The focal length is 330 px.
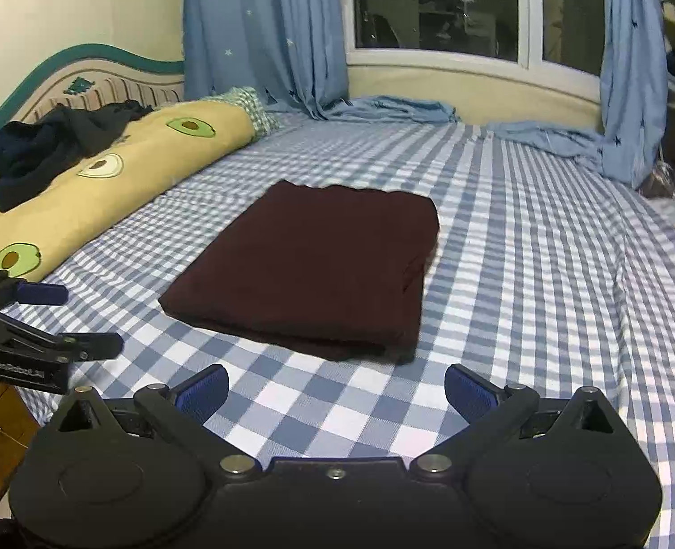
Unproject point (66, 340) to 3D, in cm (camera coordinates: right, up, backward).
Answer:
(-15.8, -3.6, -14.4)

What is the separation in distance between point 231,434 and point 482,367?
241 mm

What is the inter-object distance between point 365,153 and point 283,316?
0.67m

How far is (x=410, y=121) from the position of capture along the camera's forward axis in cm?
121.9

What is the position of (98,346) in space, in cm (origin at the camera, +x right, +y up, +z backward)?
(-15.1, -4.4, -16.8)

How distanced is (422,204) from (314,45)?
1089mm

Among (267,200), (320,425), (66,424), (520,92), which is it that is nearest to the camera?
(66,424)

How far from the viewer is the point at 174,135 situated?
761 millimetres

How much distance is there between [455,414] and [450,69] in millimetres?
1399

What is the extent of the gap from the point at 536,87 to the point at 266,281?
53.93 inches

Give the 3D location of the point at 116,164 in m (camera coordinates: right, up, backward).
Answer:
(-0.508, 0.258, -0.619)

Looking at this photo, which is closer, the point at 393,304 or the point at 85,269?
the point at 393,304

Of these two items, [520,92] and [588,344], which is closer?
[588,344]

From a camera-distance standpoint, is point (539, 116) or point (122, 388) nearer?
point (122, 388)

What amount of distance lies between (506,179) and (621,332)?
51.5 cm

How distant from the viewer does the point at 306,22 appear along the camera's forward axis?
1080mm

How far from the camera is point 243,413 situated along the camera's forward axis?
267mm

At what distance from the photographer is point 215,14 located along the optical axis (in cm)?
125.8

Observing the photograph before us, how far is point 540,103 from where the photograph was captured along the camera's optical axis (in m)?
1.07

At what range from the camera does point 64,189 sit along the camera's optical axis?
53.8cm

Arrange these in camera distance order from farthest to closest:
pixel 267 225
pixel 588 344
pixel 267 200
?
pixel 267 200
pixel 267 225
pixel 588 344

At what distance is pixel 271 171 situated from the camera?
2.551ft

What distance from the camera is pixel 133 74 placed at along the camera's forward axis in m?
1.18
